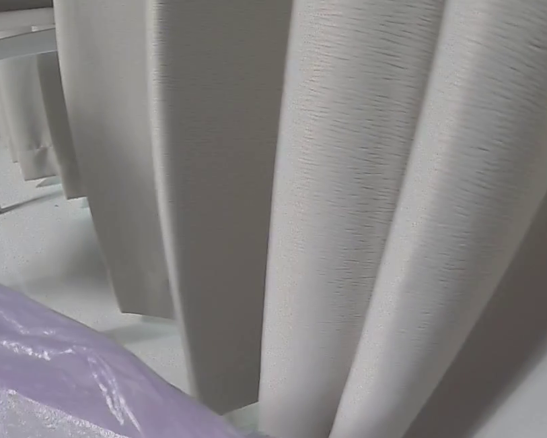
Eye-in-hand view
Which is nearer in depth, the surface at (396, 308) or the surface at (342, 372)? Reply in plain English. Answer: Between the surface at (396, 308) and the surface at (342, 372), the lens is nearest to the surface at (396, 308).
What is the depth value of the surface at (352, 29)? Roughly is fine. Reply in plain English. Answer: In camera coordinates, the surface at (352, 29) has a depth of 4 inches.
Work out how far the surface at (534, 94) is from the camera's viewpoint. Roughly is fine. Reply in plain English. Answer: Relative to the camera, the surface at (534, 94) sits at a depth of 3 inches.
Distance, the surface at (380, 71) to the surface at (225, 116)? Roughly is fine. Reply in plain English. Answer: The distance of the surface at (380, 71) from the surface at (225, 116) is about 4 inches.
